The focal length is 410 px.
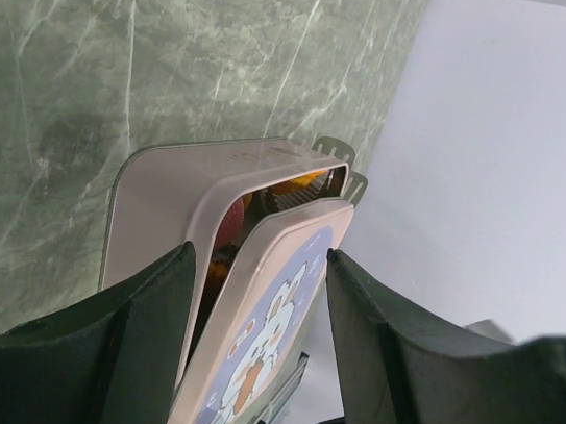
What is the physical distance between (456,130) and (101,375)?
2.228ft

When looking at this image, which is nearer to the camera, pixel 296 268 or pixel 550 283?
pixel 296 268

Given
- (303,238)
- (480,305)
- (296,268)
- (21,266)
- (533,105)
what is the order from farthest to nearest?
(480,305) > (533,105) > (296,268) > (303,238) > (21,266)

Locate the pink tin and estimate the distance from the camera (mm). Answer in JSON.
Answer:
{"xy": [168, 204], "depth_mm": 172}

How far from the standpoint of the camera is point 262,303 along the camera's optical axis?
220 millimetres

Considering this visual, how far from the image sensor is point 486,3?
1.995 ft

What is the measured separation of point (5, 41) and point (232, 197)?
93mm

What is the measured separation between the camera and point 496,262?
25.98 inches

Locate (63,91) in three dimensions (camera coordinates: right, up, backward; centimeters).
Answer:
(-8.0, 4.4, -14.5)

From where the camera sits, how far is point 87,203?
0.175 m

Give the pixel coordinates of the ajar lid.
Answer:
(269,306)

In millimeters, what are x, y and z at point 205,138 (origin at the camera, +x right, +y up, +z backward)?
(-45, 43, -235)

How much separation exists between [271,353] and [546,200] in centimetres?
52.1

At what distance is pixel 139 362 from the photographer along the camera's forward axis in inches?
3.61

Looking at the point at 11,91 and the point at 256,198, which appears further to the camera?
the point at 256,198

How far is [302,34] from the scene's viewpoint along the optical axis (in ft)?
0.948

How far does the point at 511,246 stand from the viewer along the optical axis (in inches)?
25.48

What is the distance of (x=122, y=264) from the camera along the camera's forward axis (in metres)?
0.190

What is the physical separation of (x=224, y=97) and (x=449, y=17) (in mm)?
549
